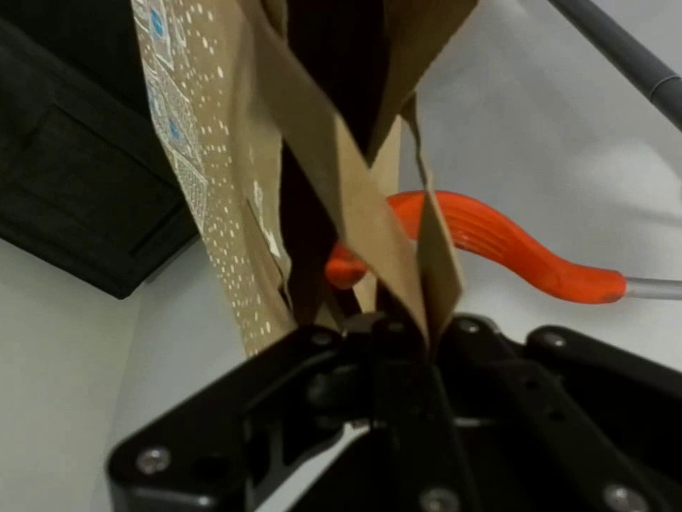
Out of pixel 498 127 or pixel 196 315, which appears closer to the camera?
pixel 498 127

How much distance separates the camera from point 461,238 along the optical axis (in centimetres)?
23.1

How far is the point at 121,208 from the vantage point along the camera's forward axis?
1.134 m

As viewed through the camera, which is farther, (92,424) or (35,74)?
(92,424)

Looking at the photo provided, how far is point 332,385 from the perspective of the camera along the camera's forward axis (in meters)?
0.120

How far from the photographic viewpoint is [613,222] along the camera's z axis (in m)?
0.601

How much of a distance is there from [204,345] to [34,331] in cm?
47.3

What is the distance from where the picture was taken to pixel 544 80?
79.2 centimetres

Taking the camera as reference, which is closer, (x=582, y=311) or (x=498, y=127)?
(x=582, y=311)

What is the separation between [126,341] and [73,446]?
31.6 centimetres

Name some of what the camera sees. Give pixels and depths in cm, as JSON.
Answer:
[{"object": "orange hook", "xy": [494, 239], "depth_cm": 22.9}]

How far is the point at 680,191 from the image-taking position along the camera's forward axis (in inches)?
22.25

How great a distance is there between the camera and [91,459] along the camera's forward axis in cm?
120.4

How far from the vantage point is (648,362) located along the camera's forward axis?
0.384 feet

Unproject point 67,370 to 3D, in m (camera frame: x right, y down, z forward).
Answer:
(-0.686, 0.287, 1.269)

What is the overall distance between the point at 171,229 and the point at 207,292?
181 mm

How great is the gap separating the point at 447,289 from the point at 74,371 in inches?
54.21

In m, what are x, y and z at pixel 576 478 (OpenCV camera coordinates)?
(0.033, 0.031, 0.075)
